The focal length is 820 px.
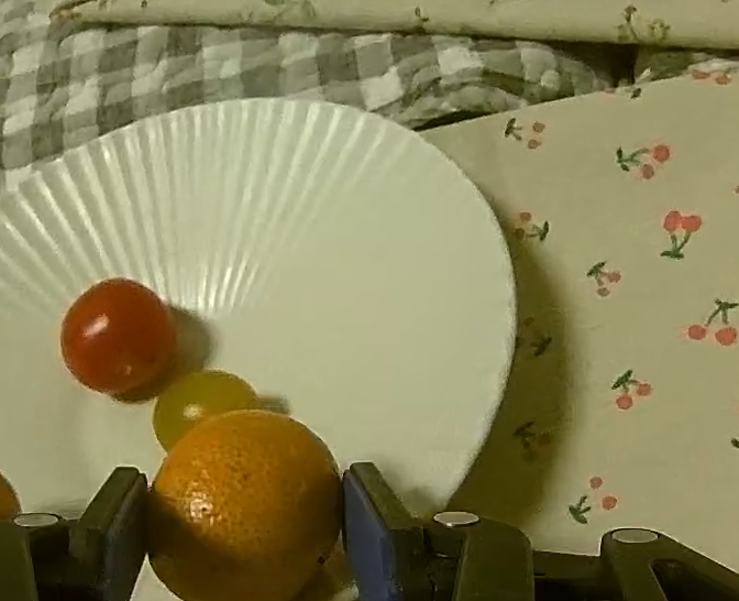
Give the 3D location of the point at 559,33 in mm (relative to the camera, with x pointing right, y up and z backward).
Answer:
(71, 95, -282)

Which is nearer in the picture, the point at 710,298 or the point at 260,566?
the point at 260,566

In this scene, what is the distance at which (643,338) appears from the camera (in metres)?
0.222

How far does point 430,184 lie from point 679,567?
0.549 feet

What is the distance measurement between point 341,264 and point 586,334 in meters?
0.077

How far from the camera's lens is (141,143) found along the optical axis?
0.291m

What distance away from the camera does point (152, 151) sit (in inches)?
11.32

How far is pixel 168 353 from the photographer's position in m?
0.247

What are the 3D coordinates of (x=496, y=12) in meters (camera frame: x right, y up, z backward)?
(0.049, 0.105, -0.287)

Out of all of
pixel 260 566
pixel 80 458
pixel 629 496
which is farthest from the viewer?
pixel 80 458

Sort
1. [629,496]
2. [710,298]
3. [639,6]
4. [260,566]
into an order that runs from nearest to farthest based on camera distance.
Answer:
1. [260,566]
2. [629,496]
3. [710,298]
4. [639,6]

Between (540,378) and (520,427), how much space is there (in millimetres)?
16

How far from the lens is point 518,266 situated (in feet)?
0.828

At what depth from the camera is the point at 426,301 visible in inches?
8.76

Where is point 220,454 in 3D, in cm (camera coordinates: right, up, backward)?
(-2.4, -2.5, -13.2)

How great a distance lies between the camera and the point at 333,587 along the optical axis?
156 millimetres

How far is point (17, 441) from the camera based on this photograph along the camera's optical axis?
243 millimetres

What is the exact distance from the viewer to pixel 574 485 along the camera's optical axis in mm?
203

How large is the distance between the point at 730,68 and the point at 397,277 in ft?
0.486

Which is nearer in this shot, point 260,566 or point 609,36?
point 260,566

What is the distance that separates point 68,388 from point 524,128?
0.174 metres

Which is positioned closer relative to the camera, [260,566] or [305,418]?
[260,566]

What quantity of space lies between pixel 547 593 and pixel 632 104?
0.208m
